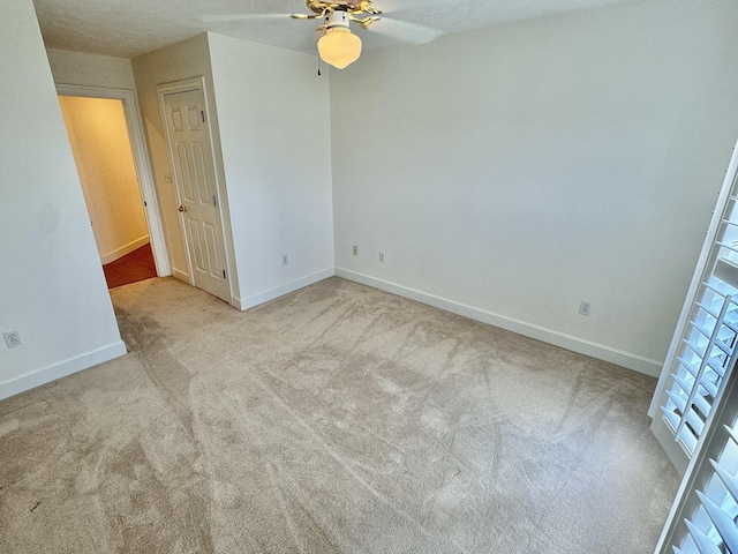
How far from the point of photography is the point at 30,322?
2406 millimetres

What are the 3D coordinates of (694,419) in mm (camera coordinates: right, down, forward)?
(1579, 690, 1723)

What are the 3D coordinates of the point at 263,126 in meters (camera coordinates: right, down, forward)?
(-1.01, -1.45, 3.41)

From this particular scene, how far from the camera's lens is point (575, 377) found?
2.60 m

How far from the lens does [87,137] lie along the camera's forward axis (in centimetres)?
469

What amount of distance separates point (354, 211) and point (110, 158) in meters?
3.69

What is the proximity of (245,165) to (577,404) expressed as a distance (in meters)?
3.32

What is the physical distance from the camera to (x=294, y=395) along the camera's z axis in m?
2.41

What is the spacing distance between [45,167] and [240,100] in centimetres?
155

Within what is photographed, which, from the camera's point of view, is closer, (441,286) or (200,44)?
(200,44)

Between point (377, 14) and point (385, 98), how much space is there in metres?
1.18

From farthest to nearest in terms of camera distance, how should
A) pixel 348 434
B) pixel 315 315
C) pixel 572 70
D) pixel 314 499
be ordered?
1. pixel 315 315
2. pixel 572 70
3. pixel 348 434
4. pixel 314 499

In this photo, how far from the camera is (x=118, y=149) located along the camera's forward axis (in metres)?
5.10

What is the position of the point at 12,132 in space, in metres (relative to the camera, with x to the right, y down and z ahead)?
(-2.15, -0.87, 2.14)

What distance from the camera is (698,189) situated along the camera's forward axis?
222cm

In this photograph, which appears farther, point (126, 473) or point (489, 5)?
point (489, 5)

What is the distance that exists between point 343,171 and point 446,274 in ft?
5.54

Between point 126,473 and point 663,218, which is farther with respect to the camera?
point 663,218

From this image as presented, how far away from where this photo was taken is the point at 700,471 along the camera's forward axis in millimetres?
805

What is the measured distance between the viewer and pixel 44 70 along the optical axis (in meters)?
2.18

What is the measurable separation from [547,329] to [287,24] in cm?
319

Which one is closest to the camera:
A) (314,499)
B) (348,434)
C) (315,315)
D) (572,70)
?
(314,499)

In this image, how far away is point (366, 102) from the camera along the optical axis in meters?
3.65
